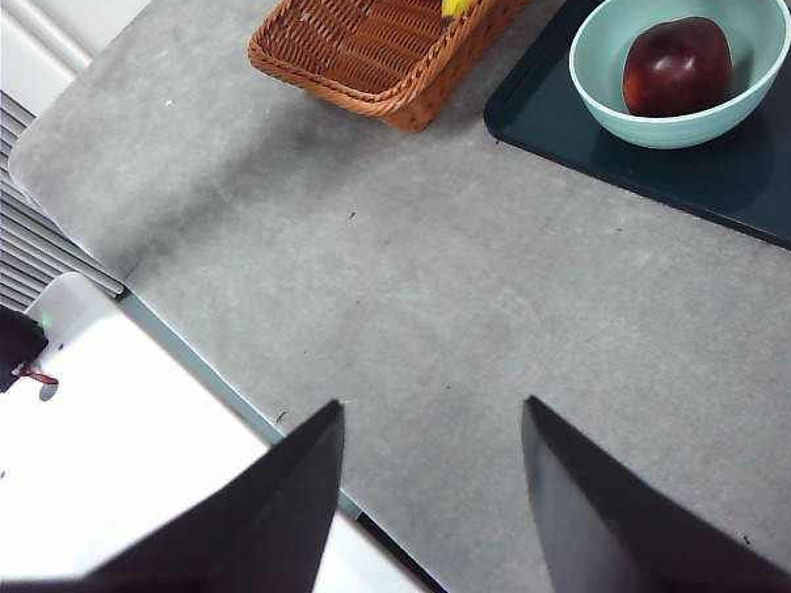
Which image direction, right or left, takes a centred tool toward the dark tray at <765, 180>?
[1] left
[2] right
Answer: [2] right
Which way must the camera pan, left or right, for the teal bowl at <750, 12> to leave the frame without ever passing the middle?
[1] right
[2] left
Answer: [2] left
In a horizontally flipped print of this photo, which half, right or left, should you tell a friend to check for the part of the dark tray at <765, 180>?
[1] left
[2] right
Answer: [1] left
